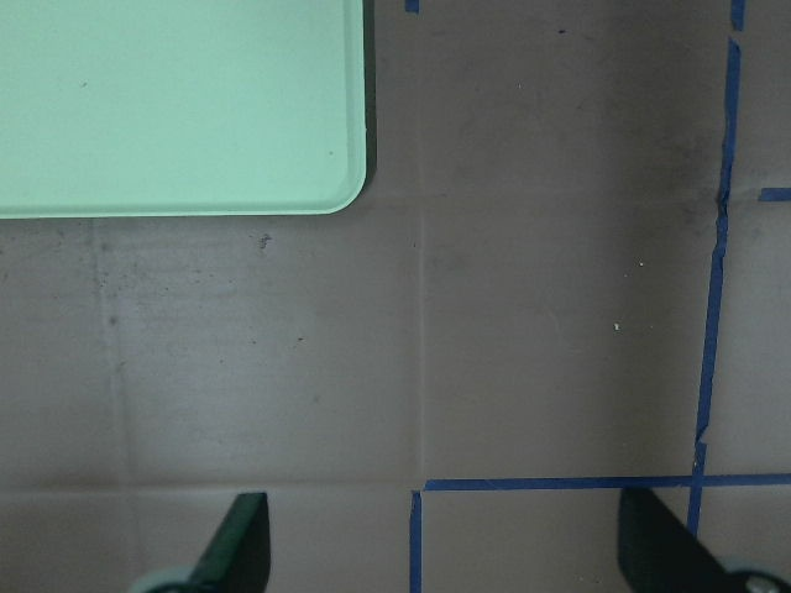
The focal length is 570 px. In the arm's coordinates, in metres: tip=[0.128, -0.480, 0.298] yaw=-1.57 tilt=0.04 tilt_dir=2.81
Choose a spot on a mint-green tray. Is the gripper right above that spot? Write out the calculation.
Mint-green tray: at (173, 99)
Where the gripper would land: (419, 322)
Error right in the picture: about -0.178 m
Error up in the picture: about 0.173 m
Picture right, in the arm's axes = (cos(yaw), sin(yaw)) = (cos(-1.57), sin(-1.57)) = (0.001, -1.000)
Picture up, in the arm's axes = (-sin(yaw), cos(yaw)) = (1.000, 0.001)
Move = error right * picture right + error up * picture up = -0.178 * (0.001, -1.000) + 0.173 * (1.000, 0.001) = (0.173, 0.178) m
New position = tip + move = (0.128, -0.480) + (0.173, 0.178) = (0.301, -0.302) m
Distance to move = sqrt(0.173^2 + 0.178^2) = 0.248 m
Lined up (within 0.02 m)? 0.248 >= 0.02, so no
